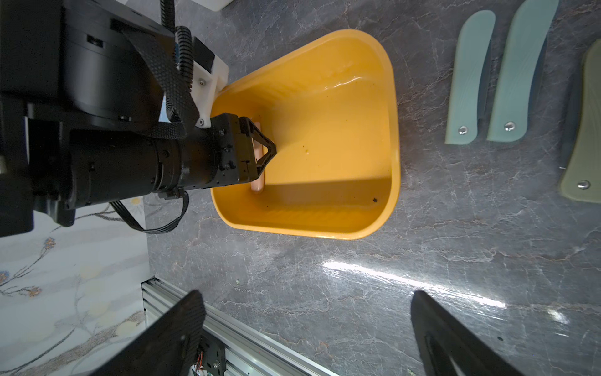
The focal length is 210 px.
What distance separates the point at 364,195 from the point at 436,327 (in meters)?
0.159

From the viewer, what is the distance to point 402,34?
0.205m

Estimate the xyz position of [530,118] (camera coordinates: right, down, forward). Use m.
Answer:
(0.172, -0.045, 0.160)

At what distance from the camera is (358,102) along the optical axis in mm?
231

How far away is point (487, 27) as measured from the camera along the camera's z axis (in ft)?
0.547

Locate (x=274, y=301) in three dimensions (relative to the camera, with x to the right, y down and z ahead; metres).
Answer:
(-0.048, 0.175, 0.334)

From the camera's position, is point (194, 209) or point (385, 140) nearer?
point (385, 140)

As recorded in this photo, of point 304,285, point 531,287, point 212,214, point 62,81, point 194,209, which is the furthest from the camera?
point 194,209

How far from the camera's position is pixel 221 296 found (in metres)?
0.419

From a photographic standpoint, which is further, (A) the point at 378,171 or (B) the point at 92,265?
(B) the point at 92,265

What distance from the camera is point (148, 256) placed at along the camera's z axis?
663 mm

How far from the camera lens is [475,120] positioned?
17.3 centimetres

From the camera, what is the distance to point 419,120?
0.665 ft

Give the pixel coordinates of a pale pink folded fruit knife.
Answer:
(258,185)

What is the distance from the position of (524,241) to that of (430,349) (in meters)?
0.151

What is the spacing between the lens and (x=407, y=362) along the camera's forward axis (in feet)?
0.739

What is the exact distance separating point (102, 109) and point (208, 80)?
12.4 centimetres

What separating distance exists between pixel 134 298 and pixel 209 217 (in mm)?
470
